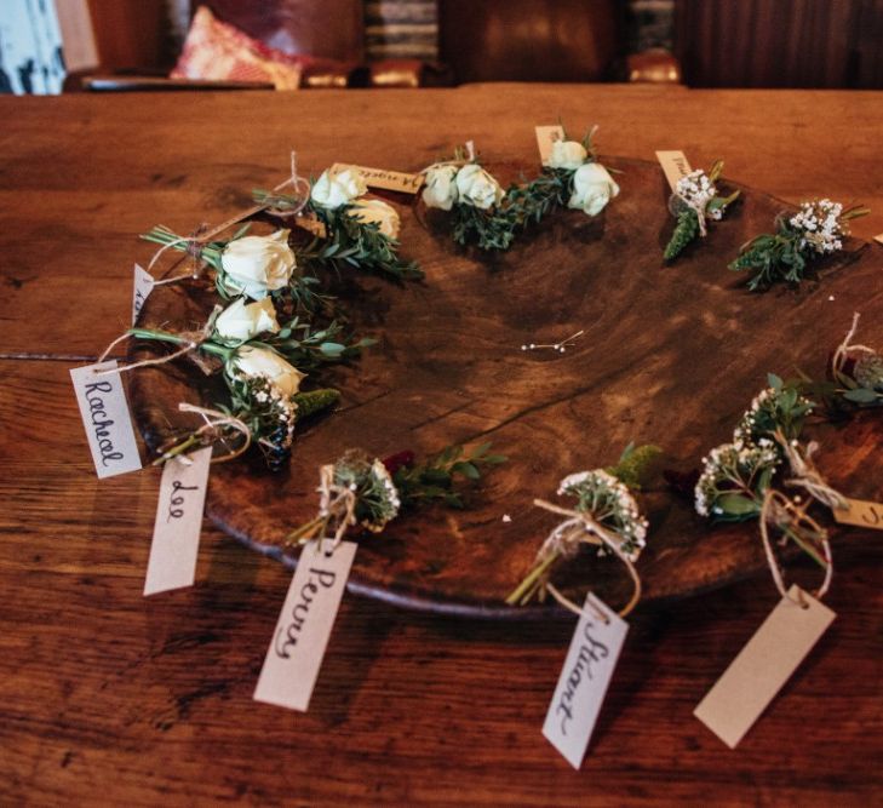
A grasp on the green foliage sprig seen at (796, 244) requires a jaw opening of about 4.0 centimeters.
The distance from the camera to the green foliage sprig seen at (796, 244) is 97.5 centimeters.
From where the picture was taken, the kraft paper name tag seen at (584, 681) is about 73.3 centimeters away.
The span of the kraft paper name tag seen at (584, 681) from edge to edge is 2.5 centimeters.
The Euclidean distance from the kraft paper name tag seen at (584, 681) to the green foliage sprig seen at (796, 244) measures 39.7 centimeters.
